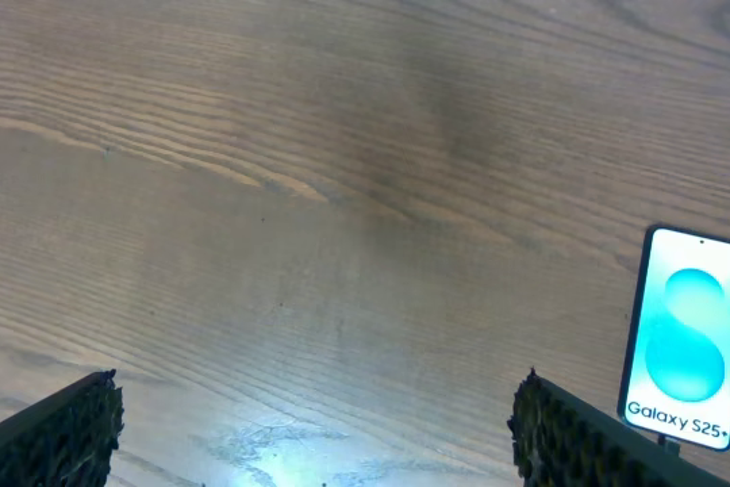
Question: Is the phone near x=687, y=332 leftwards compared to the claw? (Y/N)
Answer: N

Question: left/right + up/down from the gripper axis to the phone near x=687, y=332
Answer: 28.2 cm to the right, 13.5 cm down

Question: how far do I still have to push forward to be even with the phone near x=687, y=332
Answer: 19.9 cm

